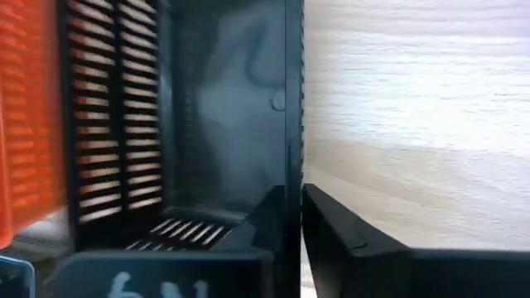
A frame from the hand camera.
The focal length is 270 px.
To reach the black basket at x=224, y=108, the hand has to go left.
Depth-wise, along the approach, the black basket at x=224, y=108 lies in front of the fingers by 6 centimeters.
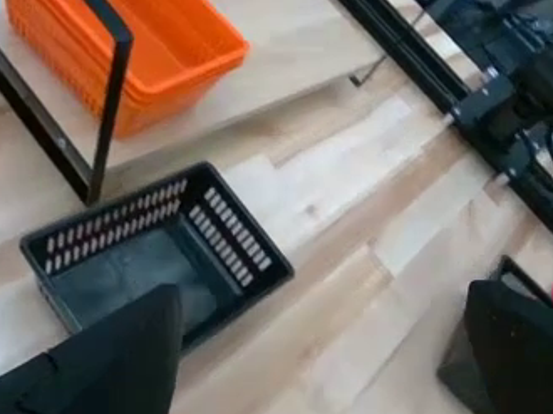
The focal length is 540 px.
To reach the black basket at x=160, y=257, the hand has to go left.
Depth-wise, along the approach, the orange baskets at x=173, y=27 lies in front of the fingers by 36 centimeters.
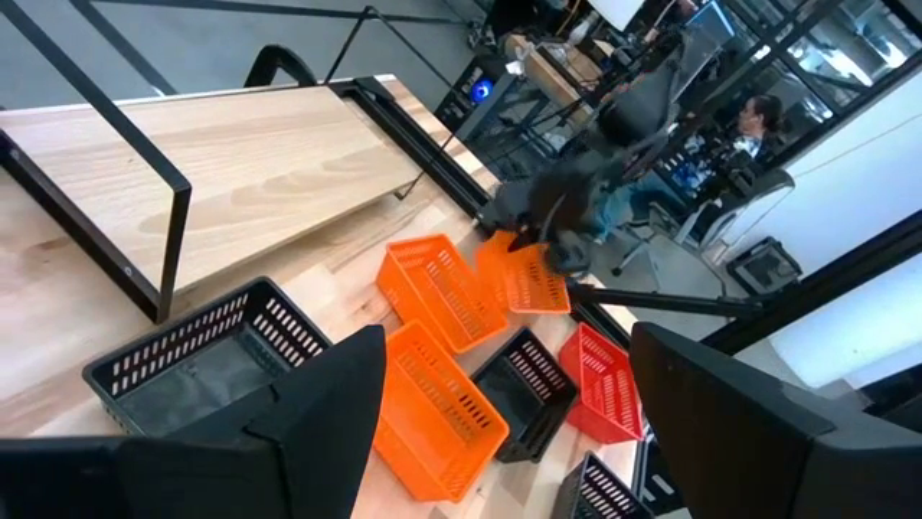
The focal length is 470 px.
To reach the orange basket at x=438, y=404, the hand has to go left.
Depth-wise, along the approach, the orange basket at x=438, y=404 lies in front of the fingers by 33 centimeters.
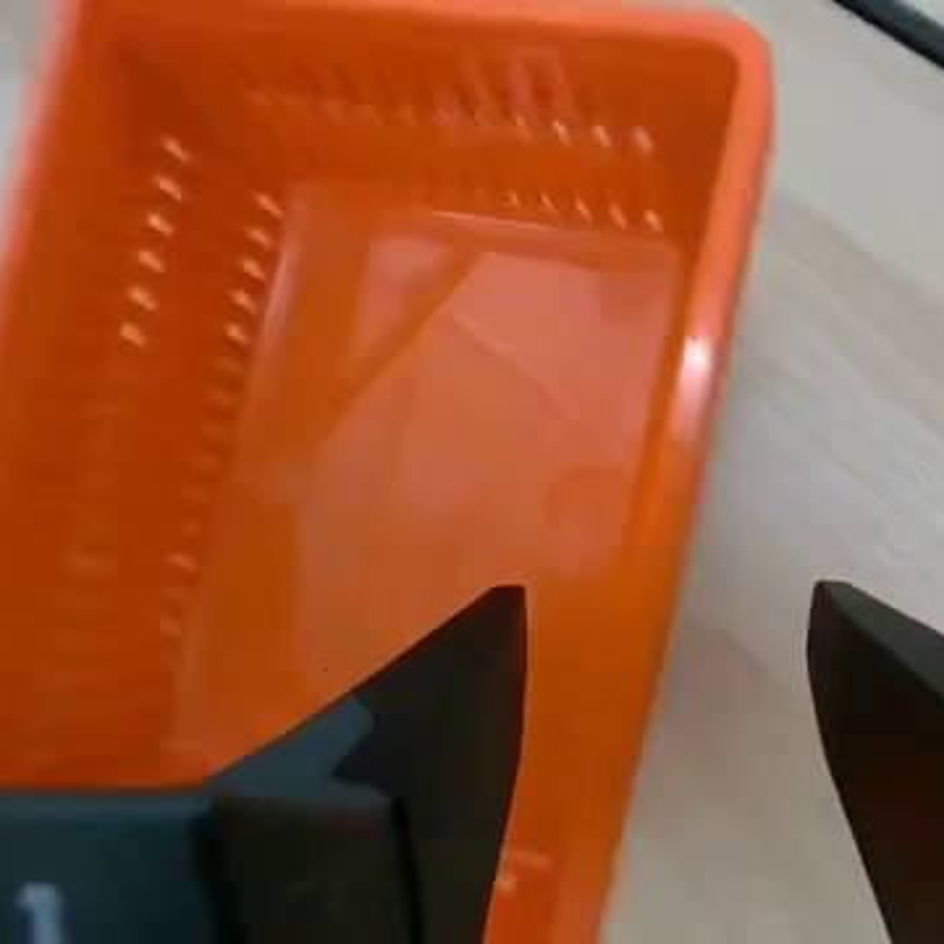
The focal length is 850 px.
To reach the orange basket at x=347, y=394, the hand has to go left.
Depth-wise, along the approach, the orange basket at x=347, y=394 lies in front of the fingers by 8 centimeters.
